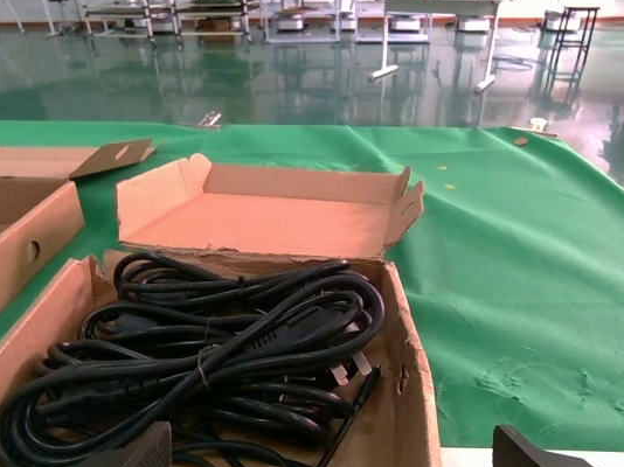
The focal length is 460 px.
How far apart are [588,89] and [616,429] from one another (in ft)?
12.249

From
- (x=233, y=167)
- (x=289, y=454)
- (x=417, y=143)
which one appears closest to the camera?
(x=289, y=454)

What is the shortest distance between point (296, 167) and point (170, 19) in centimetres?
532.1

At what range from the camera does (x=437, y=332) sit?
333mm

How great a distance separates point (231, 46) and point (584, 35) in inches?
130.42

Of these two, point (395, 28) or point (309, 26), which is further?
point (309, 26)

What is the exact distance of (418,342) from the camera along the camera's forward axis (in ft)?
0.842

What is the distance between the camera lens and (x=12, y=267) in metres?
0.377

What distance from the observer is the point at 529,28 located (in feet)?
14.894

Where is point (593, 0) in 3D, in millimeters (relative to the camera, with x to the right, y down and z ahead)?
(2230, -1849, 3626)

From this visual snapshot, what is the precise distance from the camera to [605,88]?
3.315 m

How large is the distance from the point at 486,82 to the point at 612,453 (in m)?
3.537

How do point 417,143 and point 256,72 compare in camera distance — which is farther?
point 256,72

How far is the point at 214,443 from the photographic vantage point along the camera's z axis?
0.251 m

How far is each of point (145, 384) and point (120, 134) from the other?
0.575 m

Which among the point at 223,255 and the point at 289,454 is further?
the point at 223,255

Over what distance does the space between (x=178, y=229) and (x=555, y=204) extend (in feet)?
1.302

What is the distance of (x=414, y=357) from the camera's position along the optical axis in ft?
0.818

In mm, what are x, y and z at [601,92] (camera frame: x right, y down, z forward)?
(2052, -998, 3223)

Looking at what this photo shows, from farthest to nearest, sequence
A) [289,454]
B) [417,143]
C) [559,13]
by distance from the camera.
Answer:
[559,13]
[417,143]
[289,454]

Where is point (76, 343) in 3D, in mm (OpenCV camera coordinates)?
(-151, 71, 290)

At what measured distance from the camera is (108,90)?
3.751 metres

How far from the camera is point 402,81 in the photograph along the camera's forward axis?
357.0 cm
